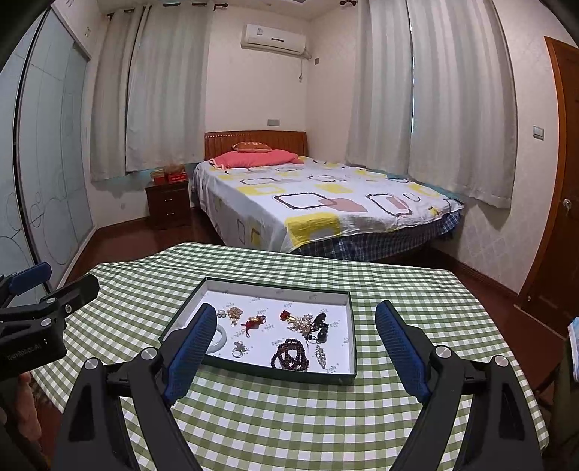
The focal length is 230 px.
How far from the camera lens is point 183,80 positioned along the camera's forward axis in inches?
74.03

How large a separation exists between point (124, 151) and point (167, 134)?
1.701 feet

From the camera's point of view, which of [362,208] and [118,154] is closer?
[362,208]

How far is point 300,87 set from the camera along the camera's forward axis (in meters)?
2.705

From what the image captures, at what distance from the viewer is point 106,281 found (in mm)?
502

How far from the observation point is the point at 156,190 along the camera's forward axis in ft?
6.476

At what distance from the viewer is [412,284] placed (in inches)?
21.48

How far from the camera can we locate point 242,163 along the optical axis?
215.4cm

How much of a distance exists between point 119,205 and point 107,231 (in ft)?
1.123

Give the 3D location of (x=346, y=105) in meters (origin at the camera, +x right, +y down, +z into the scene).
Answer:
(0.629, -1.465, 2.221)

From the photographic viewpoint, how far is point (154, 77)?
1.689 metres

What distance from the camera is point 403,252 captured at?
3.772ft

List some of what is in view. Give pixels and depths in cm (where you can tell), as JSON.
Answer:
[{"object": "small silver ring", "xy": [237, 351]}, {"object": "wooden door", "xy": [573, 181]}, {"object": "shallow dark-rimmed box", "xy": [351, 331], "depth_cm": 37.4}, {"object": "pale jade bangle", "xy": [220, 337]}, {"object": "dark red bead bracelet", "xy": [291, 355]}]

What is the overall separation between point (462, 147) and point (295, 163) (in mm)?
1688

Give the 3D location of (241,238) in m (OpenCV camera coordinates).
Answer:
(-0.235, 0.014, 1.116)

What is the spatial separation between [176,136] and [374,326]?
8.297 ft

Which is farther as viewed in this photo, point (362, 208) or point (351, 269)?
point (362, 208)

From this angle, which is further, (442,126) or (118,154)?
(118,154)
